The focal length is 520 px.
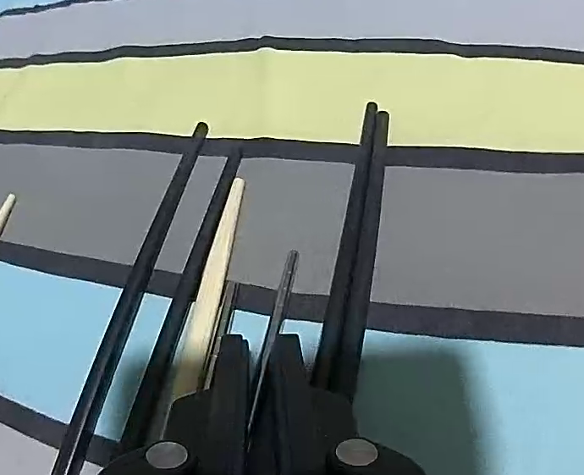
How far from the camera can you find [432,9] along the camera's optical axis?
7.46 inches

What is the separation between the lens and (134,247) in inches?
6.05

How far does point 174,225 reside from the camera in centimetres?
15.5

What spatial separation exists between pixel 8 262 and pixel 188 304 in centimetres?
7.2

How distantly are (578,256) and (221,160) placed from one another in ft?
0.37

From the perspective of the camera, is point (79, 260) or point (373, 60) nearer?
point (79, 260)

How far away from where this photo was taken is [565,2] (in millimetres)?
181

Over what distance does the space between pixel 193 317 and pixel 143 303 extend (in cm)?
1.7

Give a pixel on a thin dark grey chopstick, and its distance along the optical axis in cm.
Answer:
(284, 291), 13.7 cm

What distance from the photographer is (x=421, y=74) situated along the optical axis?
0.558 ft

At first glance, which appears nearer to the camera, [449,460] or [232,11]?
[449,460]

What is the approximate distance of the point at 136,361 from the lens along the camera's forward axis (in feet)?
0.44

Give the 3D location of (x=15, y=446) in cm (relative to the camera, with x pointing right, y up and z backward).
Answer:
(-7.7, -6.0, -12.4)

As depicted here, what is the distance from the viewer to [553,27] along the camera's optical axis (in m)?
0.17

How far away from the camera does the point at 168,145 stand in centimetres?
17.4

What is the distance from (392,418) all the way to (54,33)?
0.24 meters

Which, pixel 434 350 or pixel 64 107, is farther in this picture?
pixel 64 107

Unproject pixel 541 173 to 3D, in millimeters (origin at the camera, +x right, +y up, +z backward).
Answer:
(74, 18, -141)
